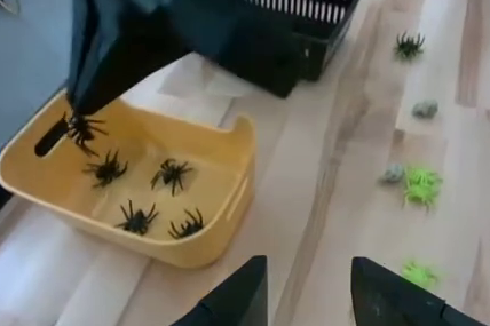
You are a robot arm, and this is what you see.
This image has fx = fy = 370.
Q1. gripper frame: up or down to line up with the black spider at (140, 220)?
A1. Down.

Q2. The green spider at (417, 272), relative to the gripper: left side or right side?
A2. Right.

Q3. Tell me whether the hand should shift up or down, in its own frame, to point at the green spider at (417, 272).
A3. Down.

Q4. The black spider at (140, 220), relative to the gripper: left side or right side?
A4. Left.

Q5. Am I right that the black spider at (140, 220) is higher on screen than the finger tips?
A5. Yes.

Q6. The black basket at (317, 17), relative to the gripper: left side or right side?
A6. Right.

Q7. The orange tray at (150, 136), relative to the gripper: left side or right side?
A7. Left.

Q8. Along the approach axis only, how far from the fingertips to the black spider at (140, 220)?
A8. ~15.0 cm.

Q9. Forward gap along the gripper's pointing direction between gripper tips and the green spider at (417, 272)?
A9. ~11.6 cm.

